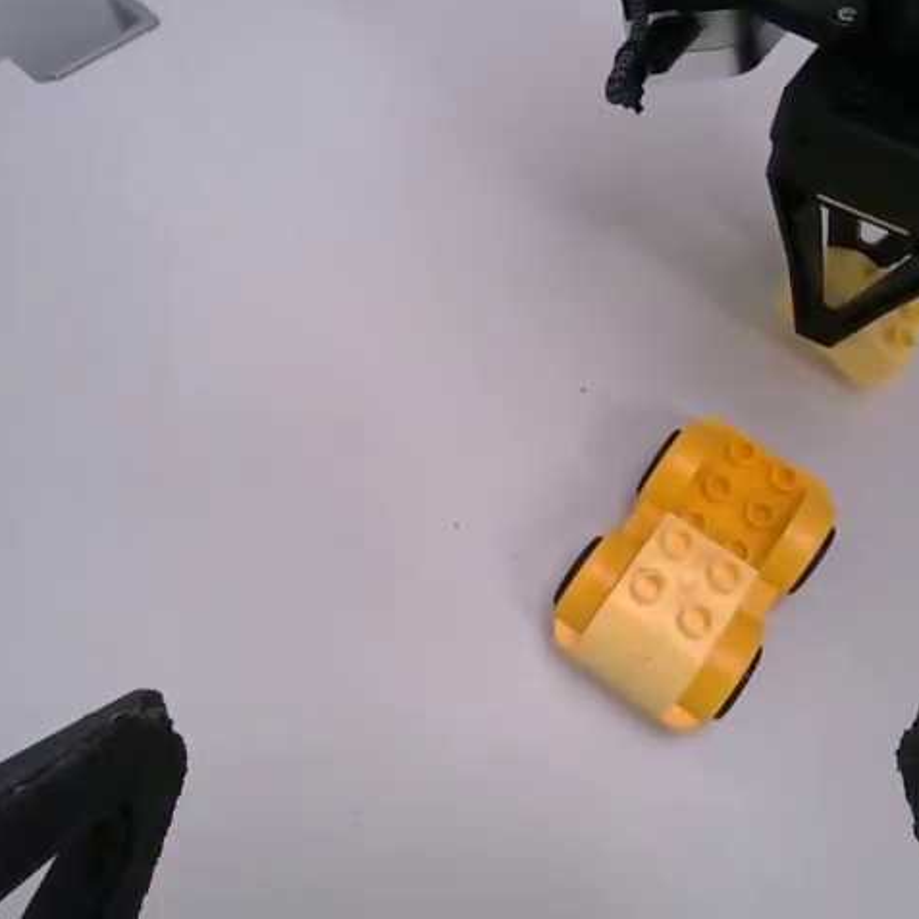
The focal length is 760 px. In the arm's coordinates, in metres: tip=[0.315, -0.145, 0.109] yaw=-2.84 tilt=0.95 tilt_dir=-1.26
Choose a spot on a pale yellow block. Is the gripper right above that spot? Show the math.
Pale yellow block: at (644, 646)
Going straight down, the gripper lands at: (545, 812)
Error right in the image ~ 0.028 m
Error up in the image ~ 0.040 m
Image right, in the arm's axes = (cos(yaw), sin(yaw)) = (cos(-2.84), sin(-2.84)) = (-0.955, -0.297)
Image up, in the arm's axes = (-sin(yaw), cos(yaw)) = (0.297, -0.955)
Move = error right * image right + error up * image up = 0.028 * (-0.955, -0.297) + 0.040 * (0.297, -0.955) = (-0.015, -0.047) m
Target = tip + move = (0.315, -0.145) + (-0.015, -0.047) = (0.300, -0.192) m
Distance to move = sqrt((-0.015)**2 + (-0.047)**2) = 0.049 m
Lined up (within 0.02 m)? 0.049 >= 0.02, so no
